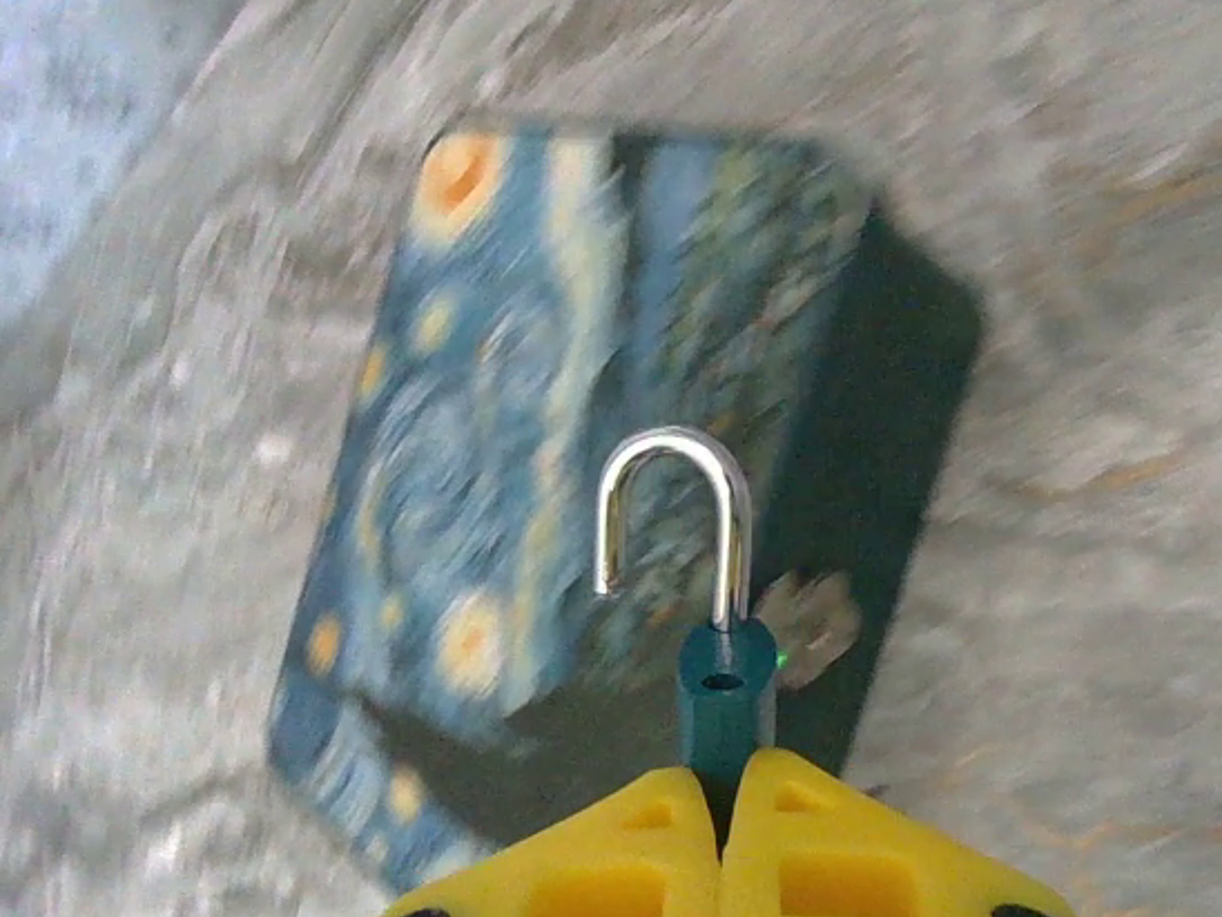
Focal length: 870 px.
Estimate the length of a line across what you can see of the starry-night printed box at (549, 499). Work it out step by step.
Real size ≈ 14.3 cm
Opposite edges: (345, 440), (895, 601)
Size in the image = √((895 - 345)² + (601 - 440)²) = 573 px
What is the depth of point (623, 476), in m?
0.11
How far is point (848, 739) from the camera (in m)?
0.21
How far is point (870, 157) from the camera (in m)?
0.23
